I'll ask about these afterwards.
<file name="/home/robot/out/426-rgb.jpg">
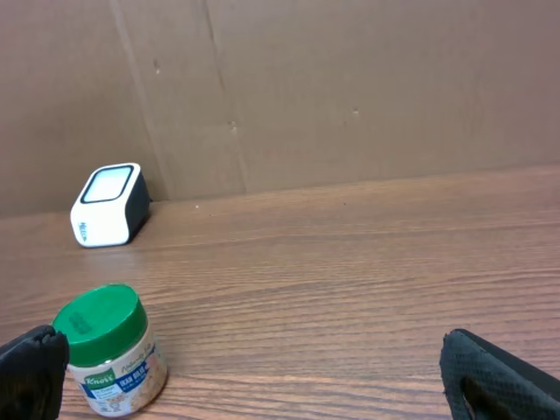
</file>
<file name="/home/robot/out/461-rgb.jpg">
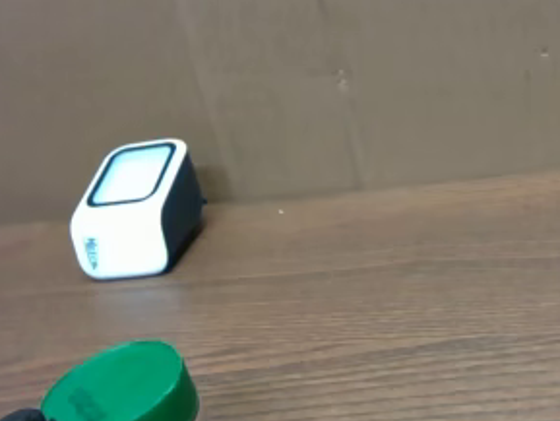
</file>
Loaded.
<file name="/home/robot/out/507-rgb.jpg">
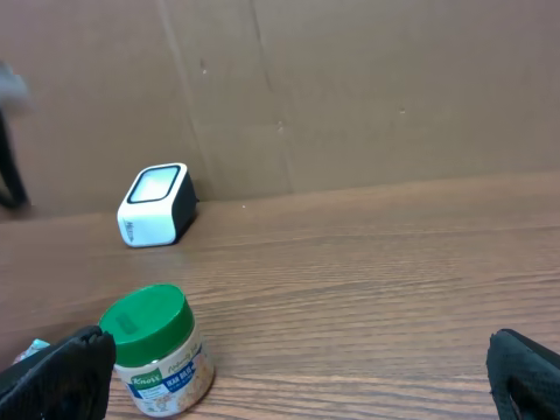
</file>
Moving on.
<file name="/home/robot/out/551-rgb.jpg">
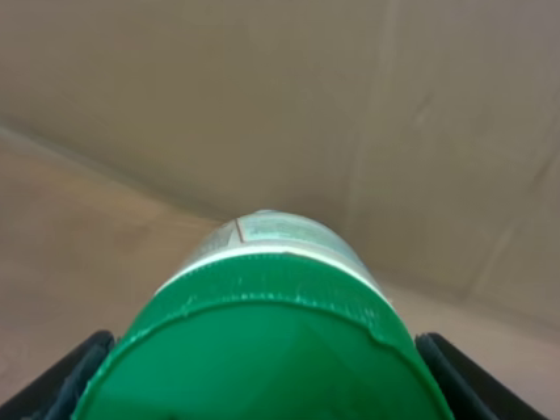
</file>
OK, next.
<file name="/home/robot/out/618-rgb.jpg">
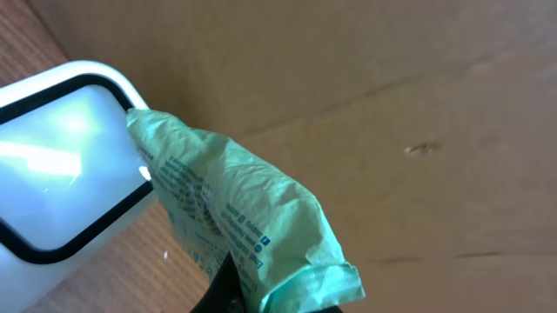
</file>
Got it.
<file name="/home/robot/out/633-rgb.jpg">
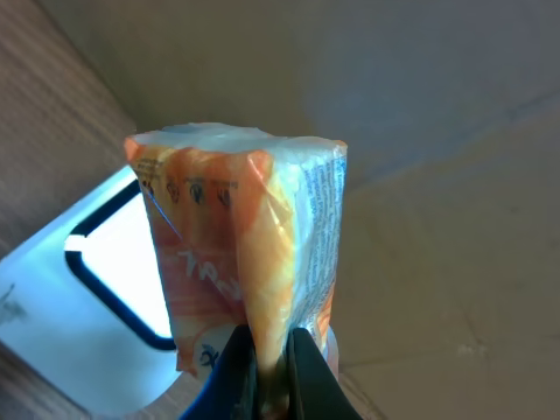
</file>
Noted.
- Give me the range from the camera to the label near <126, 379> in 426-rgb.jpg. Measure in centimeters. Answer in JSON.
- {"answer_cm": 27.6}
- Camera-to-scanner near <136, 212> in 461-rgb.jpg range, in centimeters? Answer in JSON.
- {"answer_cm": 57.9}
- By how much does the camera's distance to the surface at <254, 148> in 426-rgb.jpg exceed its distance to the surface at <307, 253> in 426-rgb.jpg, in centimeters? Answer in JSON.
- {"answer_cm": 16.3}
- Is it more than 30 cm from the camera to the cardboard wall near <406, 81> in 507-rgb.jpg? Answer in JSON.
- {"answer": true}
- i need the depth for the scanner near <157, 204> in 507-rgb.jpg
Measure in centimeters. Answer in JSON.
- {"answer_cm": 56.7}
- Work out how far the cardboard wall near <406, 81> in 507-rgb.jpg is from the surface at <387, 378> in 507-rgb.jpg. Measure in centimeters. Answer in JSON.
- {"answer_cm": 41.8}
